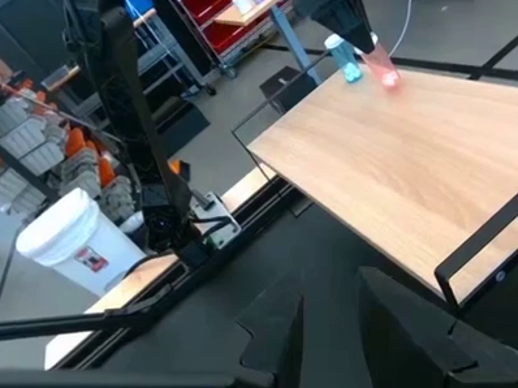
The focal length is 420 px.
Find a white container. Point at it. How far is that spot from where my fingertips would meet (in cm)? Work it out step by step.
Where the fingertips would meet: pixel (328, 283), depth ≈ 10.9 cm
White container: pixel (70, 240), depth ≈ 222.4 cm
Forward = object depth − fingertip depth = 222.4 − 10.9 = 211.5 cm
Right of the fingertips ≈ -116.9 cm
Down from the fingertips ≈ 13.3 cm
Straight-line distance = √(forward² + right² + down²) = √(211.5² + (-116.9)² + 13.3²) = 242.0 cm
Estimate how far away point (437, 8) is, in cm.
300.5
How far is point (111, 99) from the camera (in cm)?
51.1
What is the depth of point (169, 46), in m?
3.91
